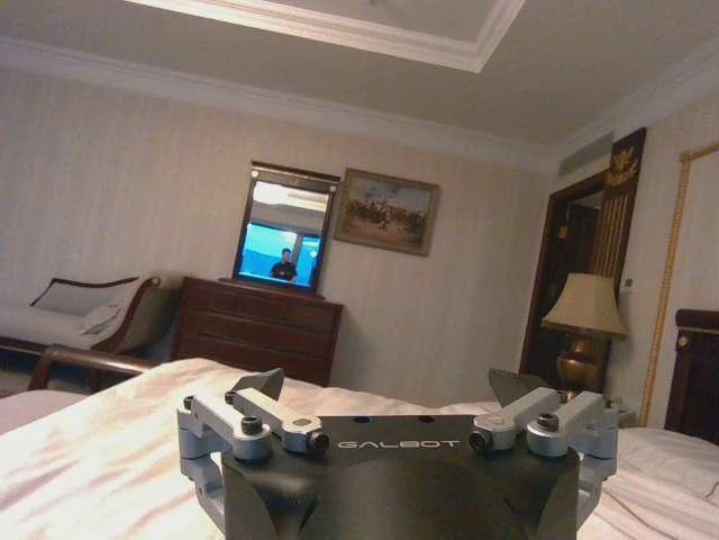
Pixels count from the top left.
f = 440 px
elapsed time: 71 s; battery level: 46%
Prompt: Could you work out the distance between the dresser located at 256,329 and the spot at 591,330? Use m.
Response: About 2.09 m

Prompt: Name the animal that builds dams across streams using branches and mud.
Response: The beaver

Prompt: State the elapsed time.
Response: The elapsed time is 71 seconds.

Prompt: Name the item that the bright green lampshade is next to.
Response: The lampshade is not green but beige, and it is near a dark doorway.

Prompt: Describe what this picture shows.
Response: A black and silver gripper is held over a bed with pale covers in a room with a wooden dresser, a mirror, a framed painting, an upholstered couch and a table lamp.

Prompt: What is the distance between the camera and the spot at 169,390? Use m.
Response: About 1.29 m

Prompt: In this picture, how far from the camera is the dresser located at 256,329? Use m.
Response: About 3.10 m

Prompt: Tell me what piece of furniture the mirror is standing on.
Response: The mirror is standing on a dark wooden chest of drawers.

